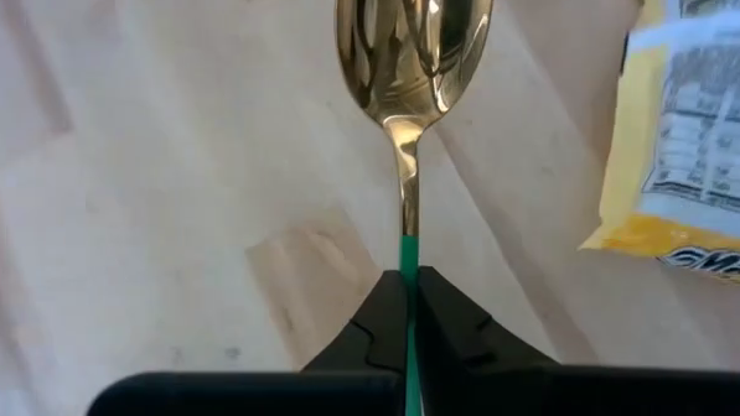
What depth does the camera see point (270, 129) at? Use inches. The depth of point (270, 129) is 6.1 inches.
Could you tell me how far apart the gold spoon located at (409, 74) and point (291, 199) really are? Use inches. The distance from the gold spoon located at (409, 74) to point (291, 199) is 2.7 inches.
Camera distance of the gold spoon located at (409, 74)? Use inches. The camera depth at the gold spoon located at (409, 74) is 4.1 inches.
What's the distance from my viewpoint to point (291, 199)? Use inches. Along the camera's viewing axis, point (291, 199) is 5.9 inches out.
How far away from the viewer does point (234, 260) sit? Use inches. Point (234, 260) sits 5.9 inches from the camera.
